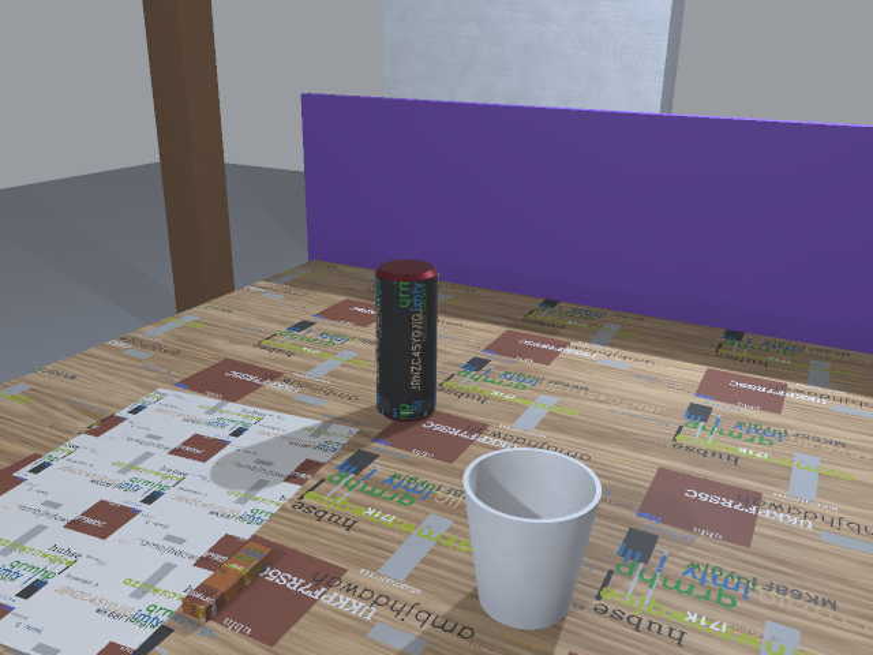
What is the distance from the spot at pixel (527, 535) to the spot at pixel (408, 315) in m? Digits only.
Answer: 0.27
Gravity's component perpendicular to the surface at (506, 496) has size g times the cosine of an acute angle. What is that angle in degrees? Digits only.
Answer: 81
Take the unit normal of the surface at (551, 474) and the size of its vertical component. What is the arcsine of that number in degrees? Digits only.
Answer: 9
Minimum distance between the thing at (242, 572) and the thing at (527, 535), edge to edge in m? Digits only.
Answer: 0.13
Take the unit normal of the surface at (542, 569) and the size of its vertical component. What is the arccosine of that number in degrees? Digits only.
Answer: 82
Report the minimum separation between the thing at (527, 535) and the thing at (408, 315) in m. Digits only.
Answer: 0.19
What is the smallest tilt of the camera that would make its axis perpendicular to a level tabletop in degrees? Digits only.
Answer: 69
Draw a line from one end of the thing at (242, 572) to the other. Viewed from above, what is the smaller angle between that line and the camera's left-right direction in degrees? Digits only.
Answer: 64
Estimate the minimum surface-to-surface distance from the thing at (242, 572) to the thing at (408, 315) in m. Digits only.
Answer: 0.20
